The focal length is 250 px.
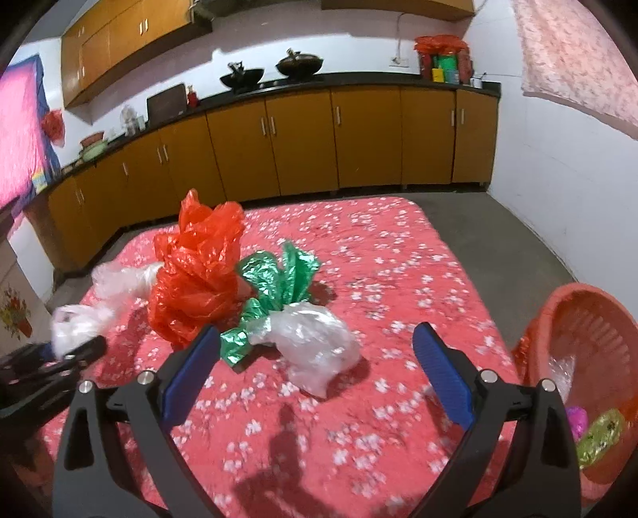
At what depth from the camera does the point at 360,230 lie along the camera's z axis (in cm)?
31.1

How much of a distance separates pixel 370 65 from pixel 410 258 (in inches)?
76.00

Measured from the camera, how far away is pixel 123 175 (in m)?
1.358

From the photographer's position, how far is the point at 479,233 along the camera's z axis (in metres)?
1.122

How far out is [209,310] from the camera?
176mm

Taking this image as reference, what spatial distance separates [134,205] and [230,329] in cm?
198.9

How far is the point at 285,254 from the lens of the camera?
0.212m

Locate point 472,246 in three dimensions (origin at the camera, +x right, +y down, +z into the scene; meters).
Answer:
(0.768, -0.064, 1.042)

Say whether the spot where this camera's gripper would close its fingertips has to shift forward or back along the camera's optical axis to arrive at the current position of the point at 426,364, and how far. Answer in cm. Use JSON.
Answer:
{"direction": "back", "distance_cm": 3.5}

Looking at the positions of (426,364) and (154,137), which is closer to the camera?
(426,364)

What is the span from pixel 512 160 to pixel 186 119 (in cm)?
211.0

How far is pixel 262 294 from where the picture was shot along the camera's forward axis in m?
0.193

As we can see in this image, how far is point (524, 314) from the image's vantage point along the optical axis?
0.682 meters

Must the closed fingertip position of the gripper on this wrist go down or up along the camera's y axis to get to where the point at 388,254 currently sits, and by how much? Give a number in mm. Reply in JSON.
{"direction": "up", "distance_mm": 43}

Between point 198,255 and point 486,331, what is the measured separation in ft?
0.812

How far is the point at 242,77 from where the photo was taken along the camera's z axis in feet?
3.912

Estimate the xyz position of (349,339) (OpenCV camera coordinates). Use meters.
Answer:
(0.019, 0.047, 0.140)

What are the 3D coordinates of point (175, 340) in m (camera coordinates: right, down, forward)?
(-0.118, 0.067, 0.171)

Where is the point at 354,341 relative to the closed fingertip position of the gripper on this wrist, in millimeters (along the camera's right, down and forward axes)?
(21, 13, 13)

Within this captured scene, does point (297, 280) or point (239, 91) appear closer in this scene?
point (297, 280)

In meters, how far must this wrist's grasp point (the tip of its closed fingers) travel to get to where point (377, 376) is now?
0.069

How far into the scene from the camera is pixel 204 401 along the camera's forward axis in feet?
0.487

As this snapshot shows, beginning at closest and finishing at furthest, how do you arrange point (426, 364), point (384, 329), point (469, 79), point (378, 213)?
point (426, 364)
point (384, 329)
point (378, 213)
point (469, 79)

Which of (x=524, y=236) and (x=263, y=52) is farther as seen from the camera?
(x=263, y=52)

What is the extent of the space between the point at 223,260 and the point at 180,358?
0.118m

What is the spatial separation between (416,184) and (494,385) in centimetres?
171.9

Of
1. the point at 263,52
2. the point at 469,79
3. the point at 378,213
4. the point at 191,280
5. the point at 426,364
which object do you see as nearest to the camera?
the point at 426,364
